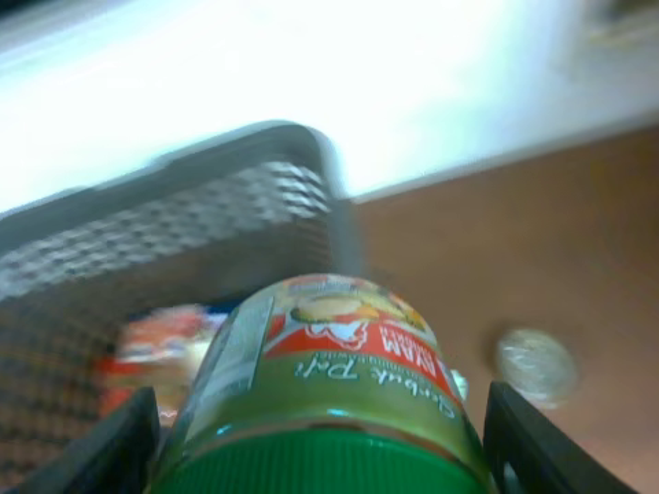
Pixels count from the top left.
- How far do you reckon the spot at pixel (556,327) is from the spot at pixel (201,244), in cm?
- 45.2 cm.
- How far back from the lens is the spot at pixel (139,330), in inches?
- 23.5 in.
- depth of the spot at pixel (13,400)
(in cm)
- 47.7 cm.
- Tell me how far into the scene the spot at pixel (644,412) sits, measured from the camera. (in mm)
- 482 mm.
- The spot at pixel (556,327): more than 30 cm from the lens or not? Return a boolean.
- True
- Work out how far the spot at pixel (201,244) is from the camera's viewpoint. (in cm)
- 55.5 cm.
